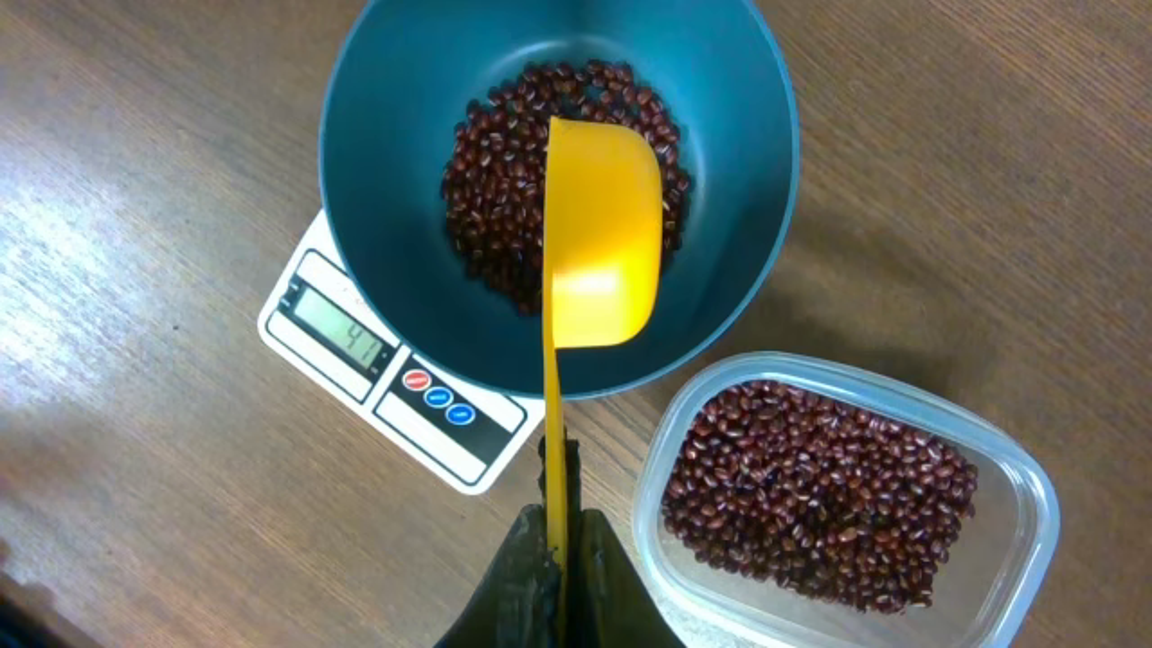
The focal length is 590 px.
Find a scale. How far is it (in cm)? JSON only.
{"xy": [458, 423], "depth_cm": 30.2}
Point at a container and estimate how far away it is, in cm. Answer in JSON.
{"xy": [990, 576], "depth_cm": 24.4}
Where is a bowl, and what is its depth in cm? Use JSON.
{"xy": [438, 51], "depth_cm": 23.6}
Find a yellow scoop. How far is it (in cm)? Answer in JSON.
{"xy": [602, 189], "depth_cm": 13.6}
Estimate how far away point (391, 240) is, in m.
0.24
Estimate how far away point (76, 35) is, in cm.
32.0
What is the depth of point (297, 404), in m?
0.33
